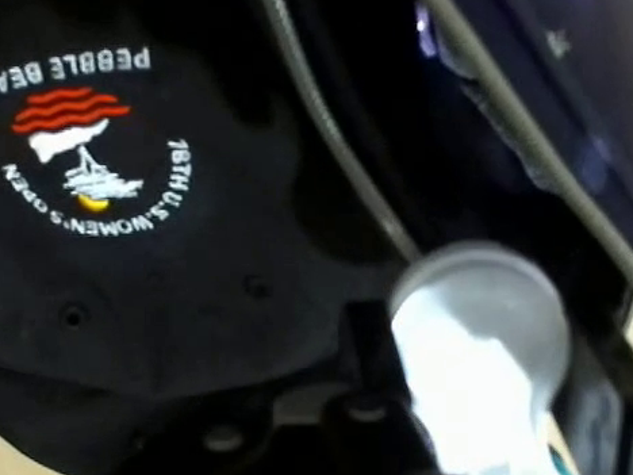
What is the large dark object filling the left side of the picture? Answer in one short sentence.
It is a black cap.

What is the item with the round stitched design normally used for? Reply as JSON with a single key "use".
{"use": "wearing on the head"}

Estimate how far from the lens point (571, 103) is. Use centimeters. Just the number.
14.7

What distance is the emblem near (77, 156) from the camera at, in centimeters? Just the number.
25.5

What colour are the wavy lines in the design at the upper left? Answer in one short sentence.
The wavy lines are red.

